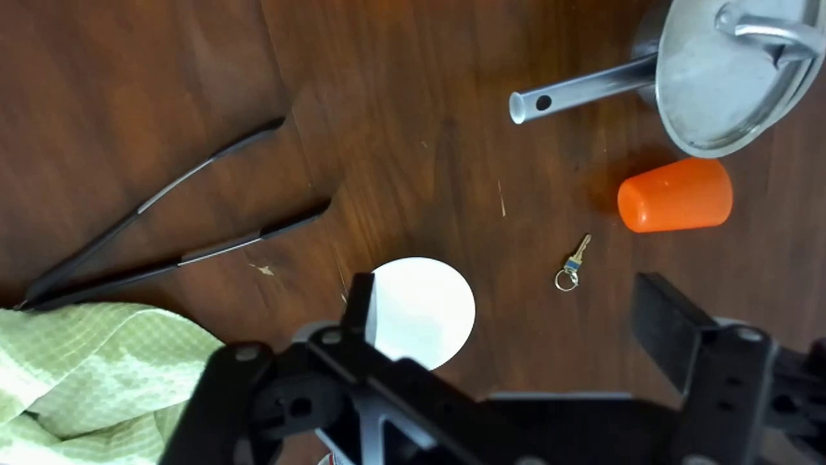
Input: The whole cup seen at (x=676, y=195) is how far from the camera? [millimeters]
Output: 466
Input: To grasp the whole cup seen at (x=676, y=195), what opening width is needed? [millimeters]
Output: 67
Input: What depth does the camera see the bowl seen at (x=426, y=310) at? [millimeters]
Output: 509
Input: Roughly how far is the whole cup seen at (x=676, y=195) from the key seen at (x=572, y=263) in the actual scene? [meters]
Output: 0.127
